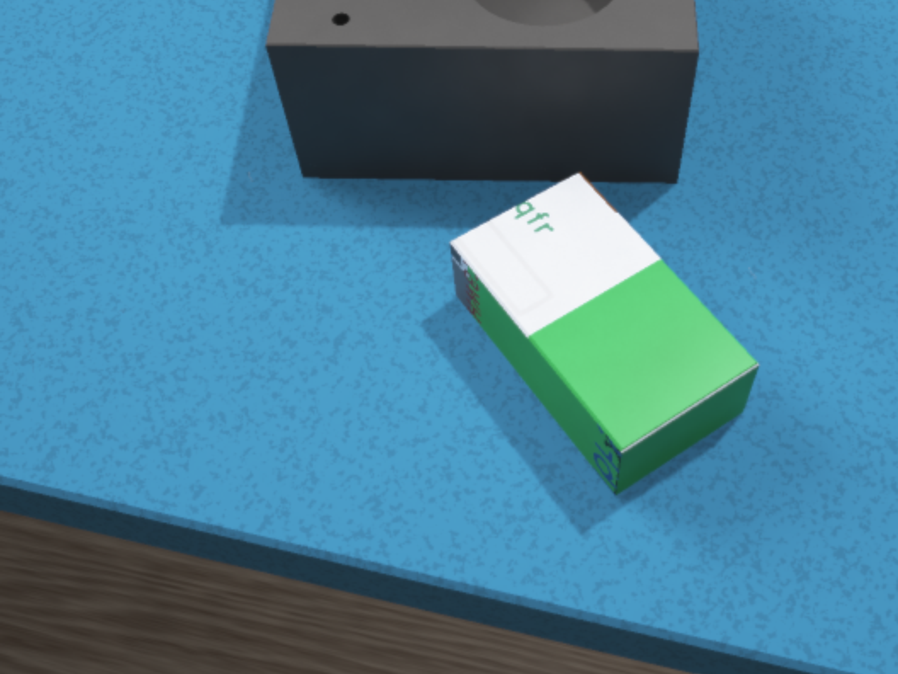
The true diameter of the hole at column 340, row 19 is 0.2 inches.
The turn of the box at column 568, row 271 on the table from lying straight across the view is 58 degrees.
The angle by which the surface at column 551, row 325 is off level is 0 degrees.
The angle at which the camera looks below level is 57 degrees.
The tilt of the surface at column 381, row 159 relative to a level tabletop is 90 degrees.
